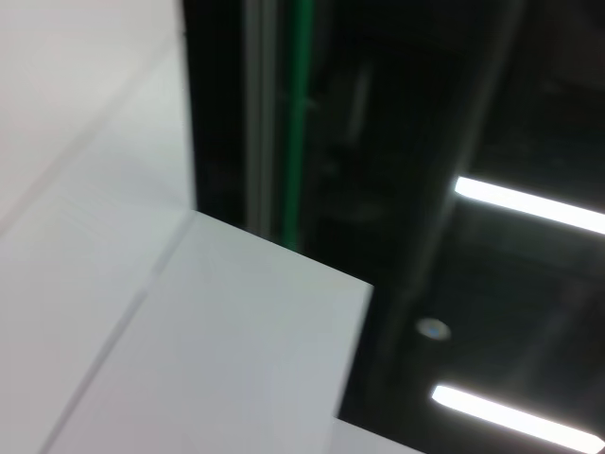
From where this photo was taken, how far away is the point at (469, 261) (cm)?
323.9 centimeters, roughly.

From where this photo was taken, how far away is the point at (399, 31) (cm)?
247.4 centimeters, roughly.

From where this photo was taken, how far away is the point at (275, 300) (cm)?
106.7 centimeters, roughly.

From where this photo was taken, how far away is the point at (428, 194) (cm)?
291.5 centimeters, roughly.

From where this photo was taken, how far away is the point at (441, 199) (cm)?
290.5 centimeters, roughly.

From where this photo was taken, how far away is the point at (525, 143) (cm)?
265.6 centimeters, roughly.

